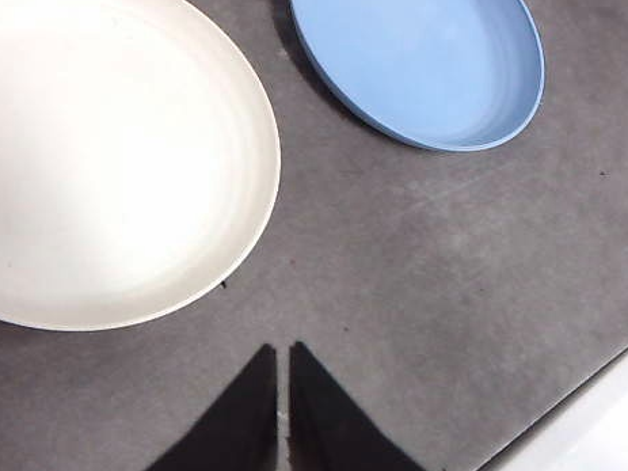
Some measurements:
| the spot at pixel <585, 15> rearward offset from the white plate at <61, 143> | 0.234m |
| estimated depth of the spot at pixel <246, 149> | 0.343m |
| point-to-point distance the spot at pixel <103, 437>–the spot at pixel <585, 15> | 0.511m |
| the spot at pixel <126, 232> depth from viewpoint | 0.310m |
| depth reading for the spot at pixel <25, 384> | 0.271m |
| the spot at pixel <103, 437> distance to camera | 0.278m |
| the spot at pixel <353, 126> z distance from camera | 0.398m |
